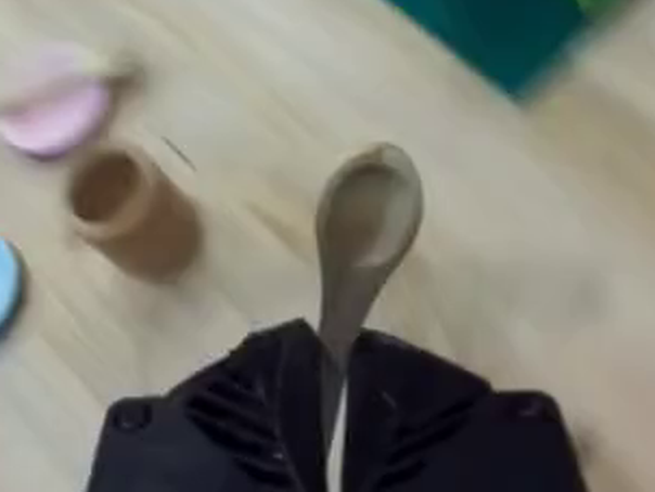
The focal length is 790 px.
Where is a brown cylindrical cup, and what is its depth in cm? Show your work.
Location: (135, 219)
Edges: (81, 162), (185, 266)
Size in the image = √((185 - 81)² + (266 - 162)²) = 147 px
Actual size ≈ 8.2 cm
Distance from the camera = focal length · actual size / size in the image = 790 · 8.2 / 147 = 44.1 cm
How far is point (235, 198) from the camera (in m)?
0.469
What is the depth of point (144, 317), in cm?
45.7
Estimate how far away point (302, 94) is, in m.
0.481
